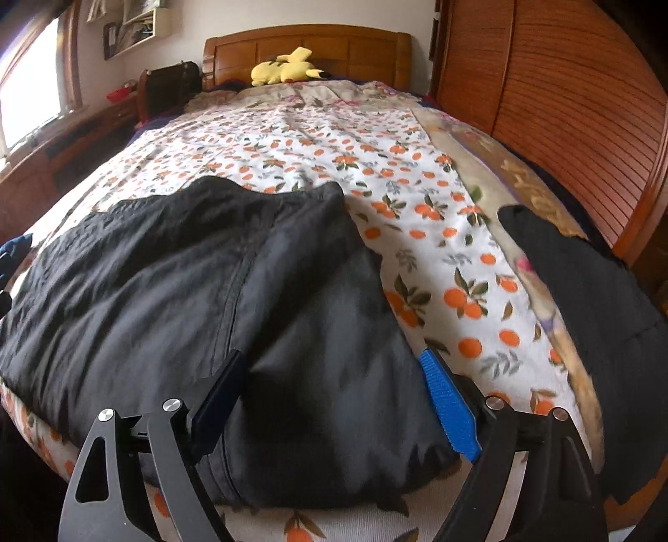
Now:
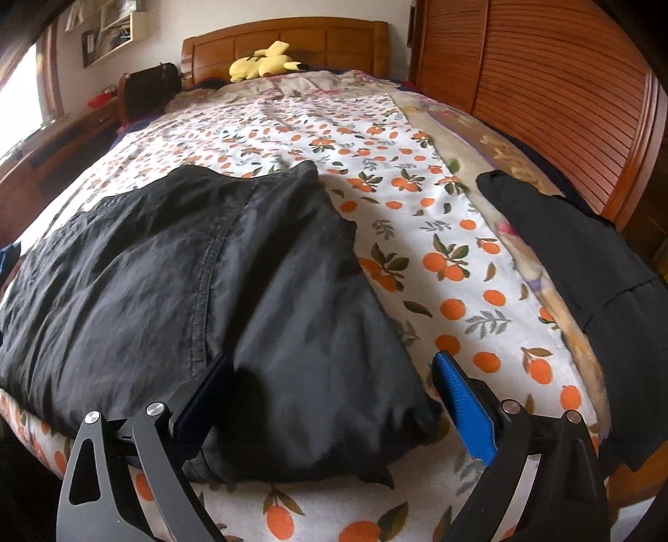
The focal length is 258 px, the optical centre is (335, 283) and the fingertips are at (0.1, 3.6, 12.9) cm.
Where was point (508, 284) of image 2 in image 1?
[523, 324]
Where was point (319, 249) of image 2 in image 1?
[345, 279]
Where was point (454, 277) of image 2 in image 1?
[472, 315]
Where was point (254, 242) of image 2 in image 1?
[281, 267]
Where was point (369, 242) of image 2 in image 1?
[393, 274]
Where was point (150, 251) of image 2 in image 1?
[174, 271]
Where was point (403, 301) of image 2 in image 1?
[423, 337]
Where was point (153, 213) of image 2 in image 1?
[176, 228]
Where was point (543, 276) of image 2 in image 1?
[556, 315]
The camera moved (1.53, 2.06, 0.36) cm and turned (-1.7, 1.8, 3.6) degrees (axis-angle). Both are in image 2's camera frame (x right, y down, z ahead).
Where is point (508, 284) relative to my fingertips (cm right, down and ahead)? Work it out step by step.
Same point in image 1: (523, 324)
Lens distortion: too large to triangulate
Depth ≈ 19.5 cm
Right of the camera ≈ 15.6 cm
Down from the camera ≈ 0.1 cm
Offset = (right, down, depth) - fingertips = (15.6, 0.1, 19.5) - (0.1, 3.6, 12.9) = (15.5, -3.5, 6.6) cm
Between the fingers? no
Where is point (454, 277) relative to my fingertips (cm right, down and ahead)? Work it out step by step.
Same point in image 1: (472, 315)
Lens distortion: too large to triangulate
Depth ≈ 21.6 cm
Right of the camera ≈ 10.7 cm
Down from the camera ≈ -0.5 cm
Offset = (right, down, depth) - fingertips = (10.7, -0.5, 21.6) - (0.1, 3.6, 12.9) = (10.6, -4.1, 8.7) cm
Between the fingers? no
